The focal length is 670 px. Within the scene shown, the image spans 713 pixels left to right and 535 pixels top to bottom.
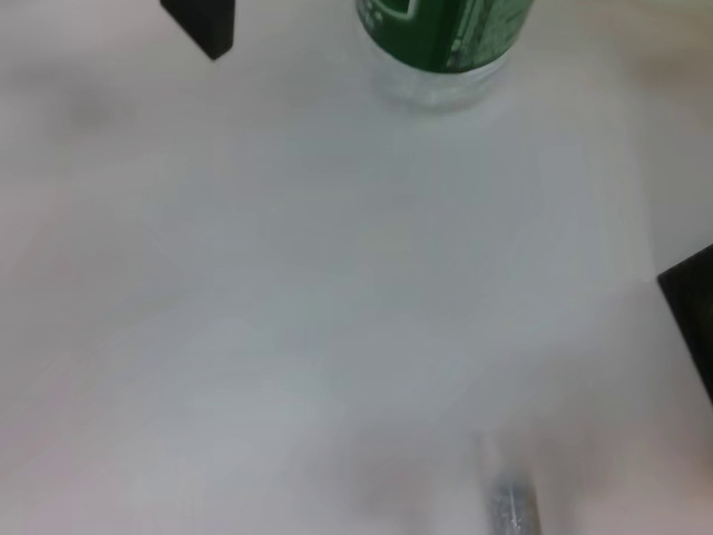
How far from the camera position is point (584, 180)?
25.2 centimetres

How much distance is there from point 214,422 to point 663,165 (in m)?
0.187

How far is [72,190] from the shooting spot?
238mm

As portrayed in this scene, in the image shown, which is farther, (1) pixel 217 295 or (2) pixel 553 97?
(2) pixel 553 97

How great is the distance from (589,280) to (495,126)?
6.7 cm

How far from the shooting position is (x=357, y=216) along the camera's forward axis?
0.242 metres

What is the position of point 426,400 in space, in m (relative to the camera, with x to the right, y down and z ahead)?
(0.021, 0.044, 0.225)

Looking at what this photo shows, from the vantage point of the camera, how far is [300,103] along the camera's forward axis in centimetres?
25.4

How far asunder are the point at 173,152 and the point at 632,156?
0.558 ft

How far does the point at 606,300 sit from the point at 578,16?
0.117 meters

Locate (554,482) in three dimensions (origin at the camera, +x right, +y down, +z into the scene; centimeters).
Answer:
(6.2, 6.9, 22.0)

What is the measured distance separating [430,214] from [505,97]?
57 mm

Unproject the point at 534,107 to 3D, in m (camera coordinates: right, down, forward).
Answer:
(0.065, -0.062, 0.260)

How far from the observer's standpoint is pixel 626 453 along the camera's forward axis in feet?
0.735

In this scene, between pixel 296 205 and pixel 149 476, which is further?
pixel 296 205

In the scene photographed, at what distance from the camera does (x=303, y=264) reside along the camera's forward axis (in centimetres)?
23.6

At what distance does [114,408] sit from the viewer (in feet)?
0.716

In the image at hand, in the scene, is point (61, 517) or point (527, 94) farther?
point (527, 94)

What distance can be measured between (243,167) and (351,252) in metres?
0.050

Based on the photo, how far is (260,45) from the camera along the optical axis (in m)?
0.261

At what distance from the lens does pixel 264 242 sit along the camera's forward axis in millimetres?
237
